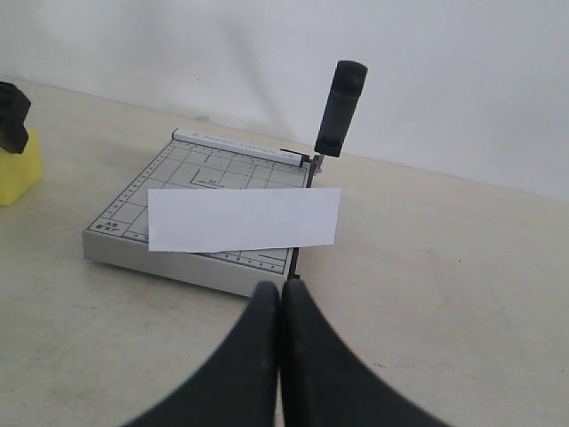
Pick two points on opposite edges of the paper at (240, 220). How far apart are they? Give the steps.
Real span ~ 17.9 cm
Opposite edges: (149, 221), (336, 219)
Span in pixels = sqrt((336 - 149)**2 + (221 - 219)**2) = 187 px
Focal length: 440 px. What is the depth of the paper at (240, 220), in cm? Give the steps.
Depth = focal length * real span / span in pixels = 440 * 17.9 / 187 = 42.1 cm
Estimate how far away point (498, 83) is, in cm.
59.0
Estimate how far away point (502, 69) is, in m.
0.580
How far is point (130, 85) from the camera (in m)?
0.699
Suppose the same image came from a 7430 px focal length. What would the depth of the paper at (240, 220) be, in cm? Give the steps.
Depth = focal length * real span / span in pixels = 7430 * 17.9 / 187 = 711.2 cm
